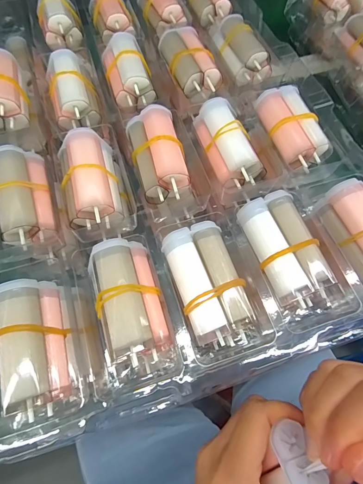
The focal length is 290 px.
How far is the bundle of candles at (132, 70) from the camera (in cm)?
25.0
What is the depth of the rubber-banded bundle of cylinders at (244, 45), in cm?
26.5
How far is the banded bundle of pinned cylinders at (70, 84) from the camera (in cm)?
24.2
